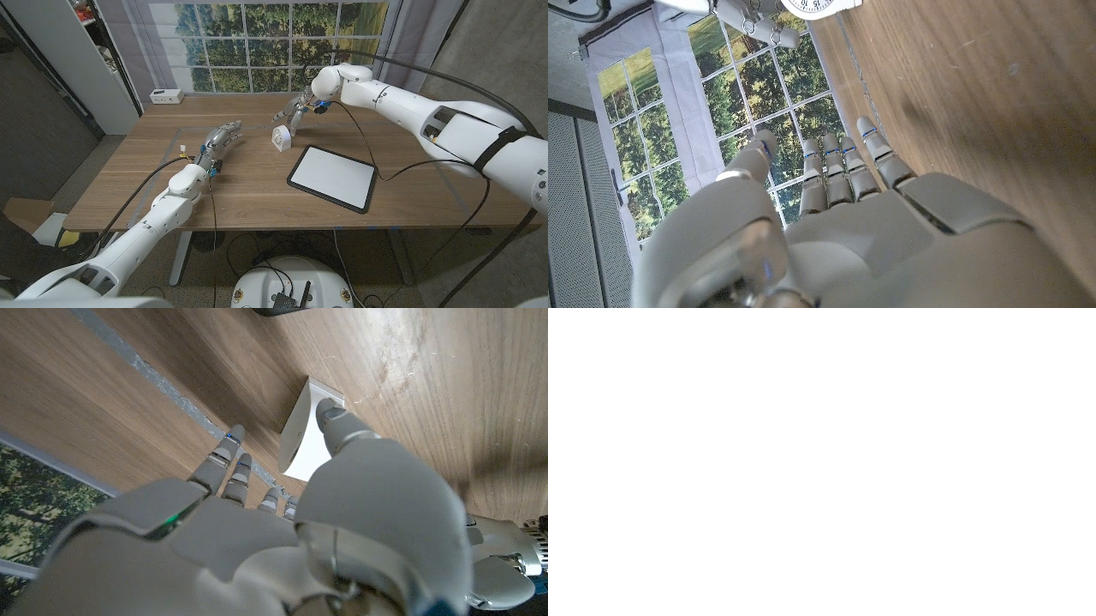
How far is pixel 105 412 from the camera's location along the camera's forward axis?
249 mm

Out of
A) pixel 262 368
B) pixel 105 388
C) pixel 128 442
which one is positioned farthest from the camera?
pixel 128 442

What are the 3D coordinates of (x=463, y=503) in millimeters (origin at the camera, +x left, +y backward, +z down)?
(-328, -337, 57)

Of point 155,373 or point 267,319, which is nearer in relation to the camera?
point 267,319

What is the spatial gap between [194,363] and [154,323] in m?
0.043

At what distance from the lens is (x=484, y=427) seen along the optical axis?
23.0cm

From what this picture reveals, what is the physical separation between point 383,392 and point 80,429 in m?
0.402

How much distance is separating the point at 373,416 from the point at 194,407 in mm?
218

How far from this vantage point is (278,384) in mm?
209

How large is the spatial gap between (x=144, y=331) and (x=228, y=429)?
119 millimetres

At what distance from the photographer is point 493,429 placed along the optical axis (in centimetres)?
23.2

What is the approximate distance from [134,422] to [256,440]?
16.4 centimetres

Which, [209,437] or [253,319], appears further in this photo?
[209,437]

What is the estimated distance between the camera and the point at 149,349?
0.631 feet

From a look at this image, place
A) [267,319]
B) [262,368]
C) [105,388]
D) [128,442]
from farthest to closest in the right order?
[128,442] → [105,388] → [262,368] → [267,319]

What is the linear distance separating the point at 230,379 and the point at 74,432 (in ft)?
0.827

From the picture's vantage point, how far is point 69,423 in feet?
0.866

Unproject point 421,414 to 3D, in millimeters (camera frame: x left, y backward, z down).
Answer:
(-169, -224, -59)

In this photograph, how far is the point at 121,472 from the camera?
330 millimetres

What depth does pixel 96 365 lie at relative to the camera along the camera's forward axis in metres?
0.207

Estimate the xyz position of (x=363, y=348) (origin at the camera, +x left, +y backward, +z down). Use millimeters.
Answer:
(-82, -181, -106)

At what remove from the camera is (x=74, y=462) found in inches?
12.53

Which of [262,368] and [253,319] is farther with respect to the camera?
[262,368]
